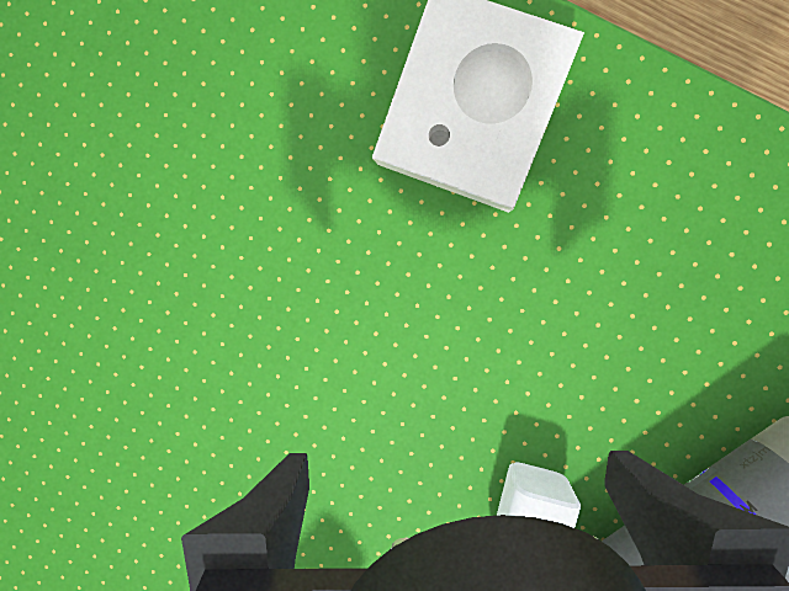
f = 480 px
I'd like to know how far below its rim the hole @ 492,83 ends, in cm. Around 0.8 cm
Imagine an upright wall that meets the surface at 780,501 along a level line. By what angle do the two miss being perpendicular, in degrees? Around 44°
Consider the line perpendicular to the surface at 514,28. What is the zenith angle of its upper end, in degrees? Around 0°
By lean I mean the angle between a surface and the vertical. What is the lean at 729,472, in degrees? Around 2°
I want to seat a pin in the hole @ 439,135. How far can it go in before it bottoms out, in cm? Around 1.0 cm
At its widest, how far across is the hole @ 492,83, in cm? Around 3.2 cm
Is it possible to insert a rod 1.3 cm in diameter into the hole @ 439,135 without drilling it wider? No
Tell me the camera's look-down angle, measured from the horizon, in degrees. Around 81°
